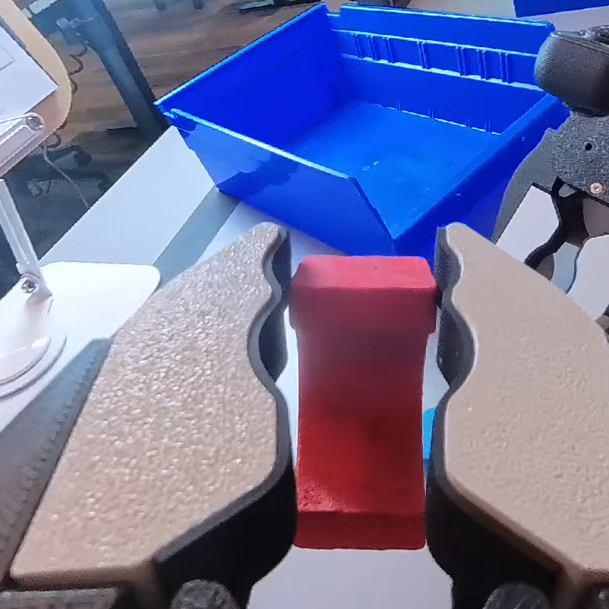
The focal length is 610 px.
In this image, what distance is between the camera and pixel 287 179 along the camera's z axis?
1.504ft

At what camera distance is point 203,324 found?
9.9cm

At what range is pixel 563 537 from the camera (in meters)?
0.07

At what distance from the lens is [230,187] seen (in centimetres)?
58.9

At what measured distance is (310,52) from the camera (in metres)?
0.63

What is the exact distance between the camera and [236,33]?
3387 mm
